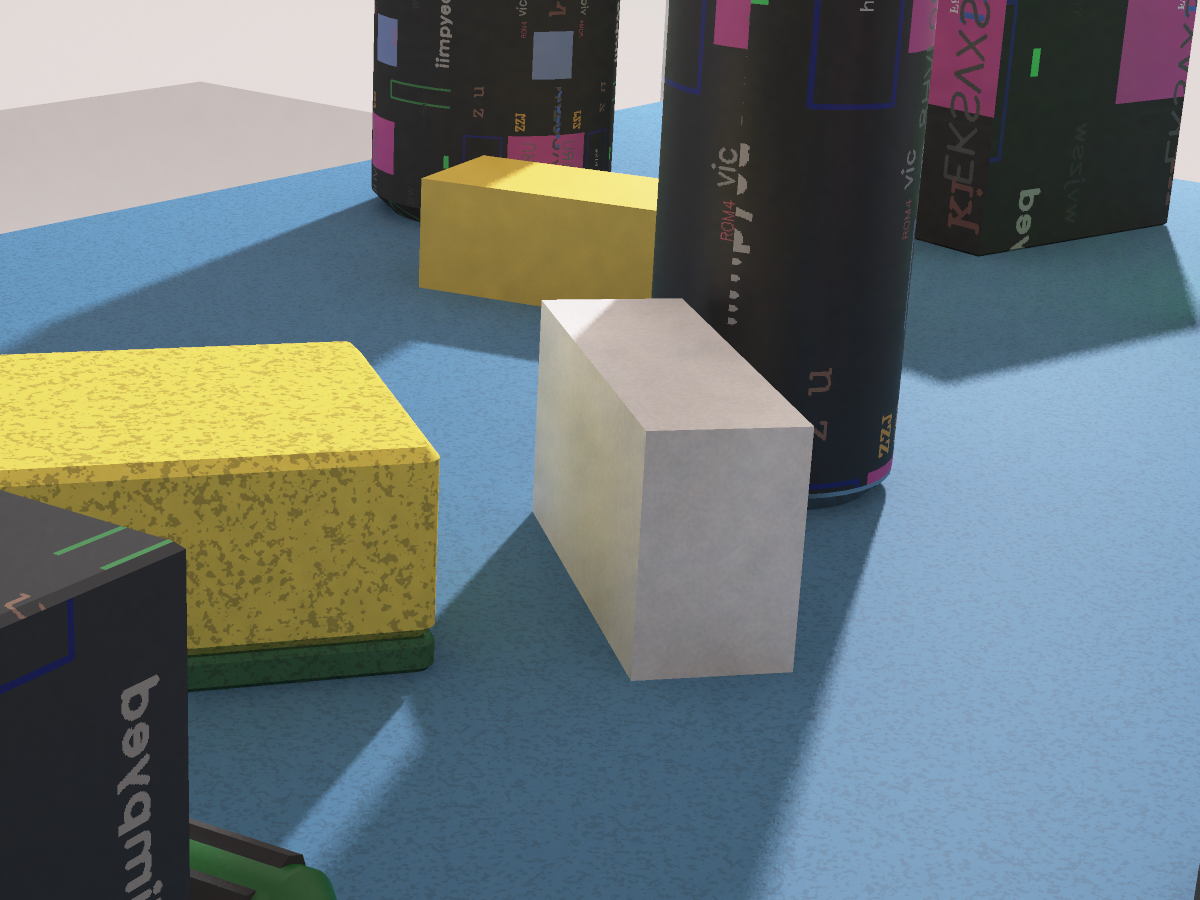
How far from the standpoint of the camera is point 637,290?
570 millimetres

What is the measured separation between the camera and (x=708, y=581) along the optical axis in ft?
1.17

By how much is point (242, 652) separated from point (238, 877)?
3.83 inches

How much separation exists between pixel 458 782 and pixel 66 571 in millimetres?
136

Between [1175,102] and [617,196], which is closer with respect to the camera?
[617,196]

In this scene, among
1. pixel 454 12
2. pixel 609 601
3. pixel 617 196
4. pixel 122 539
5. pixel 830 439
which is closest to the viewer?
pixel 122 539

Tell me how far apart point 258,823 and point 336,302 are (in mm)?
286

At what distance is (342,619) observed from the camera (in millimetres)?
349

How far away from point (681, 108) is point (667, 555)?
11.0cm

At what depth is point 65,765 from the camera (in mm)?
193

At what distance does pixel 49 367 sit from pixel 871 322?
159mm

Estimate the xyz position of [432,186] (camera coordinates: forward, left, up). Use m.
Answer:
(0.584, 0.045, 0.071)

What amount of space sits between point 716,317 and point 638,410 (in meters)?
0.08

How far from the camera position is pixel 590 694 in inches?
13.87

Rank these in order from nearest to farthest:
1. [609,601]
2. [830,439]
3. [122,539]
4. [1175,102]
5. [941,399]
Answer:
[122,539] < [609,601] < [830,439] < [941,399] < [1175,102]

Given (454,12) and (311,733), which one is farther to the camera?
(454,12)

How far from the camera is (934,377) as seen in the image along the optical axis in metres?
0.54

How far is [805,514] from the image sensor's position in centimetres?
35.5

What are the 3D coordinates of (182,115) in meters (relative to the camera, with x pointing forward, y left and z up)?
(5.917, 1.144, 0.917)

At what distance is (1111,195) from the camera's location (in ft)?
2.29

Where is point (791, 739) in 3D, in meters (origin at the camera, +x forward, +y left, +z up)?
(0.340, -0.030, -0.046)

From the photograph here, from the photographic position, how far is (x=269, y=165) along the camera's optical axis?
17.514 ft

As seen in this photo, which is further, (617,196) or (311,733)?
(617,196)
